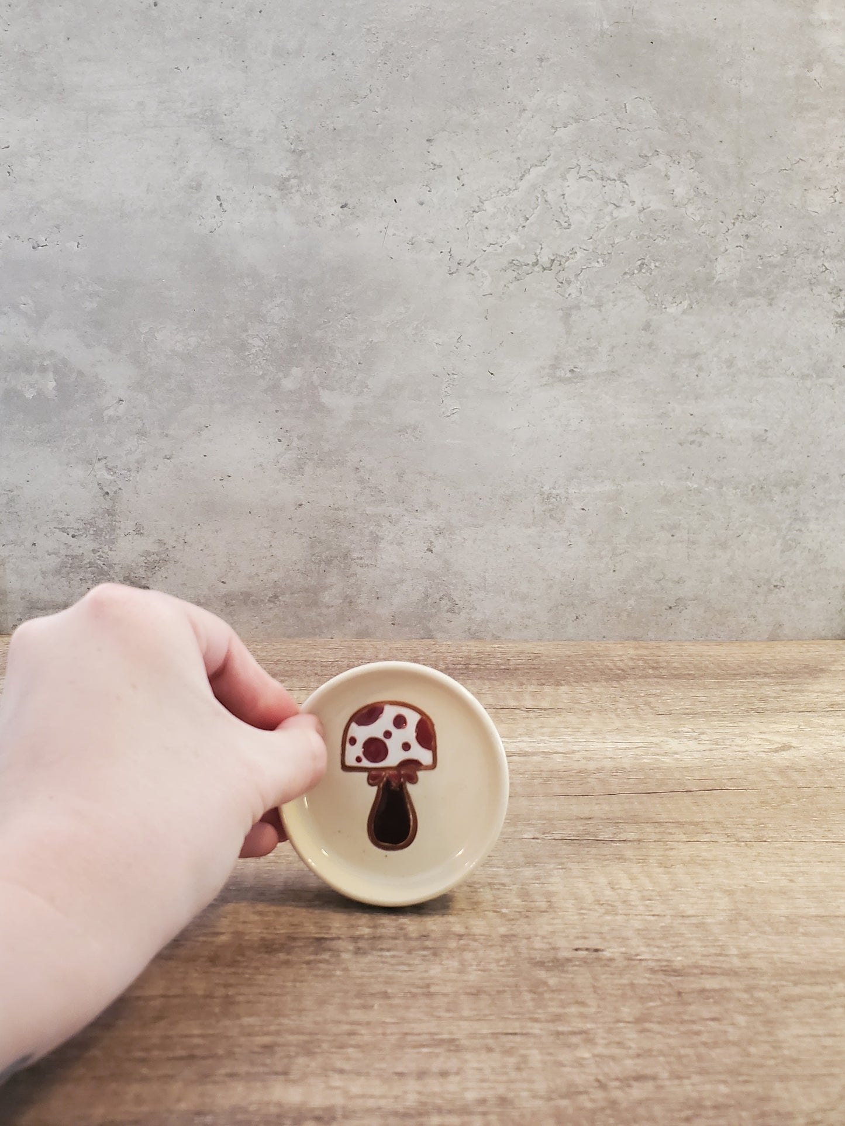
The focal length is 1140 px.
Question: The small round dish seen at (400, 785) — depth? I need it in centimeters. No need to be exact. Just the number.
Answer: 40

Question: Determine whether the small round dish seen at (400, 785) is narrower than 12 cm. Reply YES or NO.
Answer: YES.

